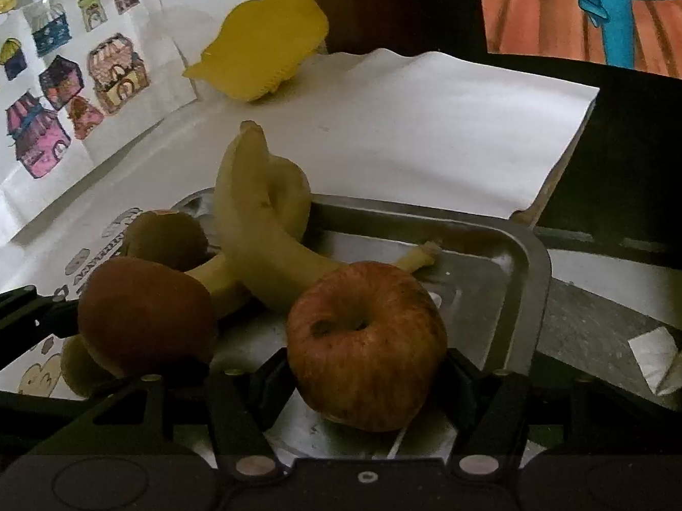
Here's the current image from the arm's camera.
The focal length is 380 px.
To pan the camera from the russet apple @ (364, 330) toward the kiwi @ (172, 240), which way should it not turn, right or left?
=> Right.
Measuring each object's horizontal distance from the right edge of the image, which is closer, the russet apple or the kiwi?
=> The russet apple.
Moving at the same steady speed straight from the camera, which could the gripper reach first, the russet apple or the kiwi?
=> The russet apple.
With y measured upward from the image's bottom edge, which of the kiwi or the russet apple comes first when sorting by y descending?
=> The kiwi.
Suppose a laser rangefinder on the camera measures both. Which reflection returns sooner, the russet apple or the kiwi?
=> The russet apple.
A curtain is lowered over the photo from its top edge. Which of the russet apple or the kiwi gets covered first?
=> The kiwi.
